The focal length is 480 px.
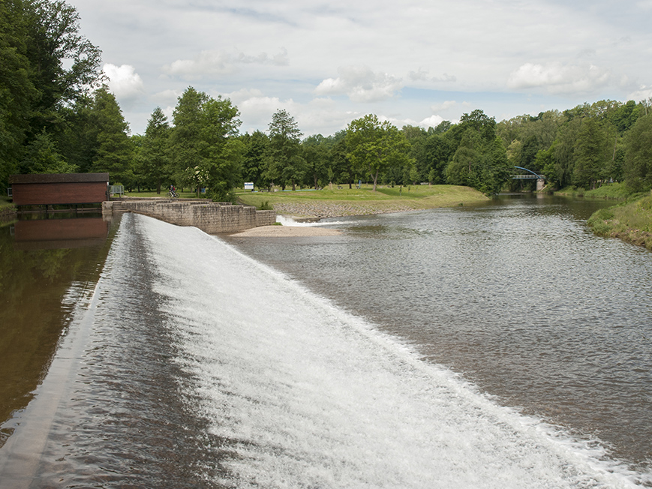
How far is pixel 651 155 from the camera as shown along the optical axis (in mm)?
52285

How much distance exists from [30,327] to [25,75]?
120ft

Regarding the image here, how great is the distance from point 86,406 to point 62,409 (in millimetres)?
209

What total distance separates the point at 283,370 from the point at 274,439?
2.43m

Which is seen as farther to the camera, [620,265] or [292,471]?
[620,265]

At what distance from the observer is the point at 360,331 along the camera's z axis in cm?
1074

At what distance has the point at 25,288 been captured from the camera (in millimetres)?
10403

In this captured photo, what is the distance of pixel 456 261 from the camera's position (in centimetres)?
2031

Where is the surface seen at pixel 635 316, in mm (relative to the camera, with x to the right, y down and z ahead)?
(7747, 1809, 12017)

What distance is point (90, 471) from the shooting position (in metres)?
3.79

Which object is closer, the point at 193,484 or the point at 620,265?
the point at 193,484

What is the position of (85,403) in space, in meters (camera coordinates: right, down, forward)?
(-2.42, 1.60, 4.84)

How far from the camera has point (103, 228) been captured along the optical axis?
23401 mm

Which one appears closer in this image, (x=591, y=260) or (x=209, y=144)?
(x=591, y=260)

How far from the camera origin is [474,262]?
19.8 meters

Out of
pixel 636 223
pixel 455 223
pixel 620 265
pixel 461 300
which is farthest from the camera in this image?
pixel 455 223

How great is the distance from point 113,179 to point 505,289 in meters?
55.0

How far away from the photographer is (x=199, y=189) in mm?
50950

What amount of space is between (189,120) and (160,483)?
48.6 m

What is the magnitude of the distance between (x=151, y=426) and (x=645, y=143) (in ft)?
205

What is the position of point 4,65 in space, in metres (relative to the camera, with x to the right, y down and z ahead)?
(-21.04, -11.70, 31.54)

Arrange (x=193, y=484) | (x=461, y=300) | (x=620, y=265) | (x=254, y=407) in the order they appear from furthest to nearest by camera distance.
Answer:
(x=620, y=265)
(x=461, y=300)
(x=254, y=407)
(x=193, y=484)

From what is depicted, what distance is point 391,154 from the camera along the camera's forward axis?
7601 centimetres
